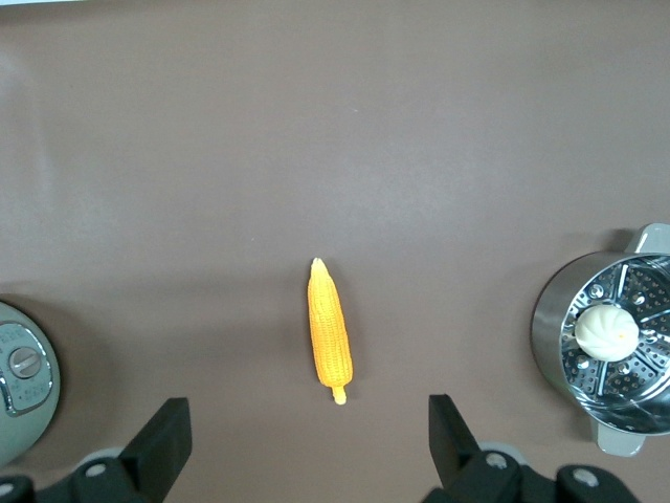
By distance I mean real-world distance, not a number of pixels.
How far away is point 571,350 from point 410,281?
0.845 ft

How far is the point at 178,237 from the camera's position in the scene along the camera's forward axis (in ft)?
1.924

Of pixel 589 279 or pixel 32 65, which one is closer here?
pixel 589 279

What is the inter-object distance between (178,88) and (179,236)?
0.688 ft

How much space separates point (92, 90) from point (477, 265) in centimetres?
60.7

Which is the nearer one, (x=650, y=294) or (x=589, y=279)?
(x=589, y=279)

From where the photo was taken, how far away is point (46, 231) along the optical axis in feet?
1.925

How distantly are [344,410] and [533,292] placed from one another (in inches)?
12.85

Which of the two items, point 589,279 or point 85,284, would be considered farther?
point 85,284

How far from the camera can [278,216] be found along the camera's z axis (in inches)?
22.97

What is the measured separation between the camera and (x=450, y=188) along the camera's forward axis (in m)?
0.578

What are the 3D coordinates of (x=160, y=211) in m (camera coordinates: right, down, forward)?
(-0.256, -0.061, 0.584)

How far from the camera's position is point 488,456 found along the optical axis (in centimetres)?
10.7

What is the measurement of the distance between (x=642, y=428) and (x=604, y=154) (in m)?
0.376

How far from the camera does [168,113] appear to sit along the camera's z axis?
574mm

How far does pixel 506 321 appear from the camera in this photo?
59.1 centimetres

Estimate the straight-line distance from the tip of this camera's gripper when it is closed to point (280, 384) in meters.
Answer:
0.464

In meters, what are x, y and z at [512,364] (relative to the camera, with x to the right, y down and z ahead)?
(0.258, 0.164, 0.595)

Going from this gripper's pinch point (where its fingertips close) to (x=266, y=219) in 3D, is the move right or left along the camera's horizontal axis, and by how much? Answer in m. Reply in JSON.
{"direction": "left", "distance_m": 0.092}

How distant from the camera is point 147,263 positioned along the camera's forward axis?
1.934ft

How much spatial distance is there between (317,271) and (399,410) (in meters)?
0.243

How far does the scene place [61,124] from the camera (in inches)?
22.69

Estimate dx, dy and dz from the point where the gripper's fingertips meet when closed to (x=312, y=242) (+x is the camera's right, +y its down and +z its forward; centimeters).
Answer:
(-2.5, -7.5, 42.3)

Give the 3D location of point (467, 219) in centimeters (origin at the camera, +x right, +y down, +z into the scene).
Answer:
(18.6, -4.8, 58.1)

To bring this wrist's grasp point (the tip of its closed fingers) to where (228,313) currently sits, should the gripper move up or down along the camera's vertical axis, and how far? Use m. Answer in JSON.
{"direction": "down", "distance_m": 0.029}
